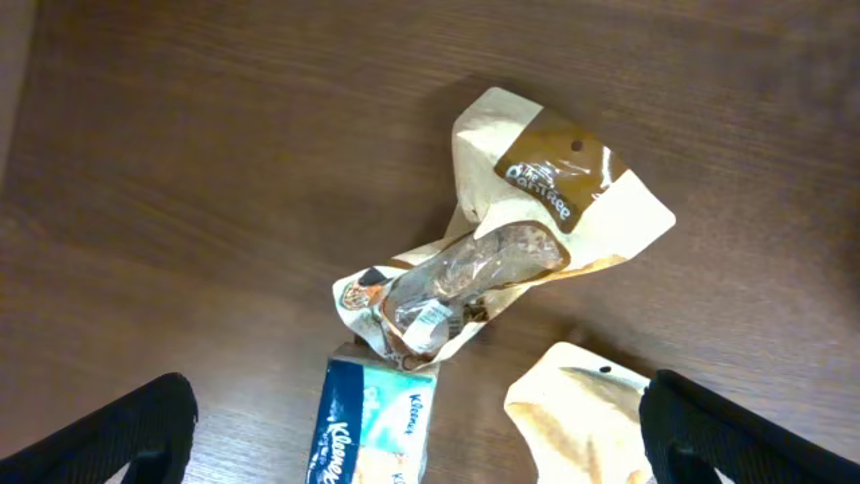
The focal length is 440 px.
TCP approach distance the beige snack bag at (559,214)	0.200 metres
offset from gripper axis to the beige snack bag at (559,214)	0.087 metres right, then 0.039 metres down
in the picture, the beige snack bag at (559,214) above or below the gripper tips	above
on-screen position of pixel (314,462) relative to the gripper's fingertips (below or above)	below
